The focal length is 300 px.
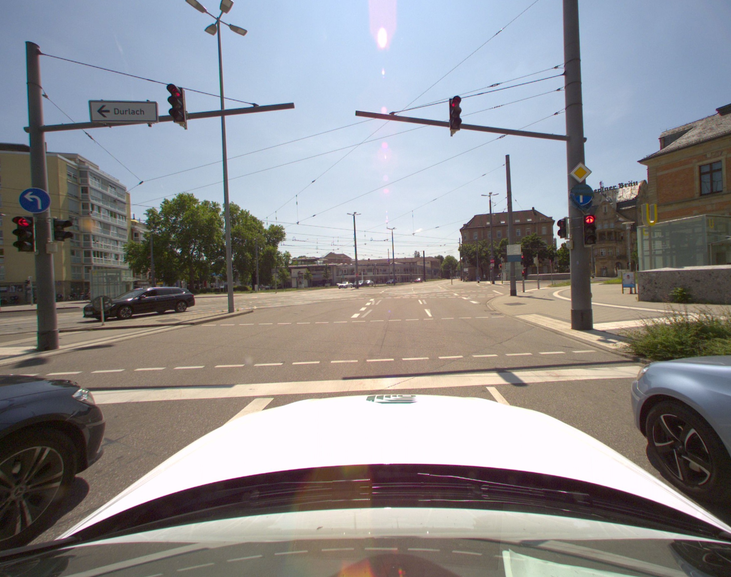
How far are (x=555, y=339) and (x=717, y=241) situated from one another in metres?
17.3

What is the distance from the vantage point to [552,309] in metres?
12.7

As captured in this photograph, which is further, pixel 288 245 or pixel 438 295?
pixel 288 245

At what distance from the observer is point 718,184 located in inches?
954

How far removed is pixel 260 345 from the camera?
25.5 ft

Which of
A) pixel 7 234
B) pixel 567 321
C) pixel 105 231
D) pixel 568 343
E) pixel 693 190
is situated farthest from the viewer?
pixel 105 231

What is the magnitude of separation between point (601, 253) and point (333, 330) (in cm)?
9014

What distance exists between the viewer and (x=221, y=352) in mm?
7105

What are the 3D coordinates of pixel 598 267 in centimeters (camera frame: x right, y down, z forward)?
(6136, -546, 7518)

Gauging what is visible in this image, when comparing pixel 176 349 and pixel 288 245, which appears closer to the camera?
pixel 176 349

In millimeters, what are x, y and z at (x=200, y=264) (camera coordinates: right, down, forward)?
(-37804, -5671, 73201)

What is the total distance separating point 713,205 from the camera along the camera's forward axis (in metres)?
21.1

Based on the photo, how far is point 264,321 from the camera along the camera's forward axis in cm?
1243

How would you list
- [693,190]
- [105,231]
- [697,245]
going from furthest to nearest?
[105,231]
[693,190]
[697,245]

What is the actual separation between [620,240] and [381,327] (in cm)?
9397

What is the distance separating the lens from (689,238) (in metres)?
16.4

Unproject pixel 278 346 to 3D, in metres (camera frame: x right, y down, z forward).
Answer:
(-2.05, 1.35, 7.47)

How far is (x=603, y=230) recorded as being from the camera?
73.5m

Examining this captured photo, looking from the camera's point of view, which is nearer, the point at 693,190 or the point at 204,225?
the point at 693,190

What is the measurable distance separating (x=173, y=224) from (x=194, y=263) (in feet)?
29.1

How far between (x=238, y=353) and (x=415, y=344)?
13.1 feet

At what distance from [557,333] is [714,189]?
32179 mm

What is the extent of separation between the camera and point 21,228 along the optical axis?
49.8 metres
